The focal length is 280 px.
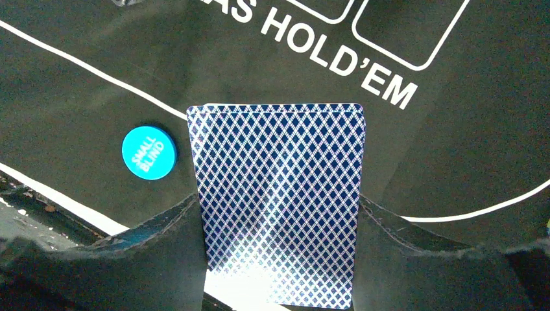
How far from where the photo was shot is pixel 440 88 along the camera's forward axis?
22.9 centimetres

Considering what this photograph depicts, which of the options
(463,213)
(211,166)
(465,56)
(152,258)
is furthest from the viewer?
(463,213)

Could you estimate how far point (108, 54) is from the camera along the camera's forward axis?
24.3cm

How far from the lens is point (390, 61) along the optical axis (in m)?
0.227

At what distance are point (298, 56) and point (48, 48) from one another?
0.724 ft

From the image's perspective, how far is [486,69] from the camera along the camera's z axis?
223mm

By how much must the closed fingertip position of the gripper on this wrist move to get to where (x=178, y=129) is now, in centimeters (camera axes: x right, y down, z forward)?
(-8.9, -4.2, 10.4)

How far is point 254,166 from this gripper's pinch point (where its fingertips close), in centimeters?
4.8

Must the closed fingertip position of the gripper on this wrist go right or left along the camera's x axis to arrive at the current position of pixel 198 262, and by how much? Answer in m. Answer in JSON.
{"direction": "left", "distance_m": 0.031}

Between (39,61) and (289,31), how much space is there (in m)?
0.226

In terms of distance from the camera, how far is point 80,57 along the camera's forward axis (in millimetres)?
245

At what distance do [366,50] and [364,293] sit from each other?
0.191m

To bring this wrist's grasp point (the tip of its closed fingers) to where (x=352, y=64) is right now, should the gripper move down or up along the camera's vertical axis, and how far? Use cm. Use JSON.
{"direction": "up", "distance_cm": 9.3}

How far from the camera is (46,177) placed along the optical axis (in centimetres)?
27.4

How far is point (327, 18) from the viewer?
224 mm

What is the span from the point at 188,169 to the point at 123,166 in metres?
0.064

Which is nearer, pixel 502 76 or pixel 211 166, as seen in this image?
pixel 211 166

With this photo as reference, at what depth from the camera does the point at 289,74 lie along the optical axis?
9.27 inches

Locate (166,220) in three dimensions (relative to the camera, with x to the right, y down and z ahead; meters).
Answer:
(-0.037, 0.022, 0.094)

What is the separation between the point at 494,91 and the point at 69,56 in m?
0.366

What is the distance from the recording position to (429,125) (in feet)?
0.775

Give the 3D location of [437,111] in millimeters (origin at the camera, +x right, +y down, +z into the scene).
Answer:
(134, -38, 233)

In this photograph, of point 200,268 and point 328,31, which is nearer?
point 200,268

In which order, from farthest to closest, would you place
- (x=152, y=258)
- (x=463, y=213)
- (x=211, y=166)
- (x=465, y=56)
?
(x=463, y=213), (x=465, y=56), (x=211, y=166), (x=152, y=258)

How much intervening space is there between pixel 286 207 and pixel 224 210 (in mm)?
25

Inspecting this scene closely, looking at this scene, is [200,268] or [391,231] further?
[200,268]

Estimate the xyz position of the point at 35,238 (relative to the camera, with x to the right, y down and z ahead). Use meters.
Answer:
(-0.252, 0.086, 0.288)
